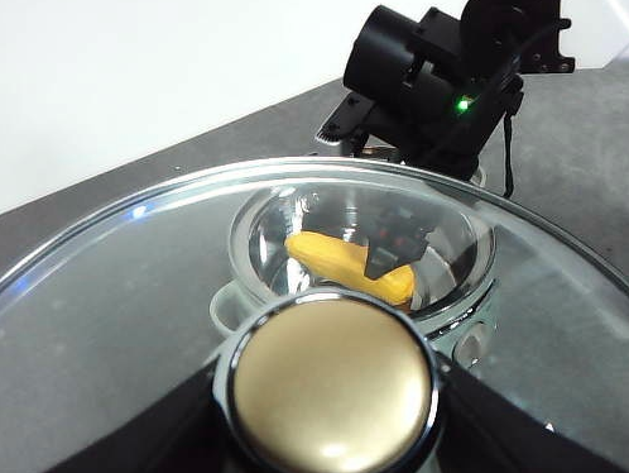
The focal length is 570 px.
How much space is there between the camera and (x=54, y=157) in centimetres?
79.3

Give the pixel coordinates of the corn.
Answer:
(339, 263)

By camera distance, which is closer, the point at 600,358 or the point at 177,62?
the point at 600,358

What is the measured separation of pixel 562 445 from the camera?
86 mm

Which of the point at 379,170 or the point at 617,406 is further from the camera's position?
the point at 379,170

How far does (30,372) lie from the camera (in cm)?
17.6

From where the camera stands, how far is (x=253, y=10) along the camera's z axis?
84.7 cm

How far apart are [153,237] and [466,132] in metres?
0.26

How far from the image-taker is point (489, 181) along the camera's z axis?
0.76 metres

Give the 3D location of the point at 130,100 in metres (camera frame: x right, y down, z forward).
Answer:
(-0.254, -0.188, 0.812)

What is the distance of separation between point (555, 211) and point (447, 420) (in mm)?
661

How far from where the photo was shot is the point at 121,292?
194 millimetres

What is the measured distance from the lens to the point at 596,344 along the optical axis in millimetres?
173

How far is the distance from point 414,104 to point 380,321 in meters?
0.32

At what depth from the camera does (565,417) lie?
17.4 centimetres

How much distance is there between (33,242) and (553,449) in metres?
0.78

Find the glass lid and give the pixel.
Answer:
[105, 331]

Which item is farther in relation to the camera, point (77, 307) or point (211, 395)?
point (77, 307)

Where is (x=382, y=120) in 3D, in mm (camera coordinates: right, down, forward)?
(49, -84, 419)
